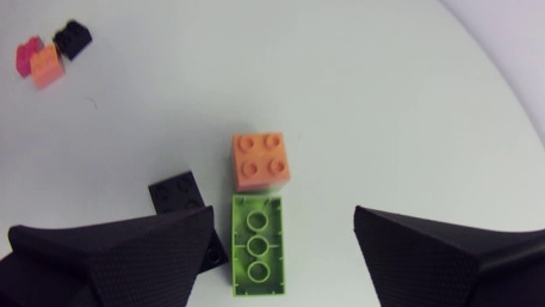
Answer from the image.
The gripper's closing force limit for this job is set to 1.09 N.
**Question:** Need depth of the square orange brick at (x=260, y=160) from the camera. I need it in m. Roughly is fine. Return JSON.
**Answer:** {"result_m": 0.16}

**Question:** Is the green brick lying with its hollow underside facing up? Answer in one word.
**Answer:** Yes

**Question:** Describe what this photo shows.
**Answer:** Several toy building bricks lie on a pale surface, seen from above between two dark gripper fingers. A green brick lies with its hollow underside facing up, next to an orange brick and a black one. A small group of red, orange and black bricks sits in the upper left corner.

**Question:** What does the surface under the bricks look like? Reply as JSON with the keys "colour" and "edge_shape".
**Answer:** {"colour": "white", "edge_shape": "curved"}

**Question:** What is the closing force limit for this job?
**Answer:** The closing force limit is 1.09 N.

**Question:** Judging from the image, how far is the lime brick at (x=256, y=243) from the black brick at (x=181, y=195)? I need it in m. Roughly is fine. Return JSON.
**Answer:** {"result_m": 0.06}

